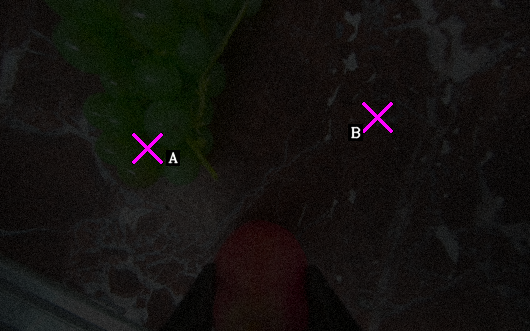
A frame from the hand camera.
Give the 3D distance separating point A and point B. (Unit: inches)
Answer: ~5.5 in
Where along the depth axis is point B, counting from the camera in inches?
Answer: ~4.8 in
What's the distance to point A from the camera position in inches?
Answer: ~3.6 in
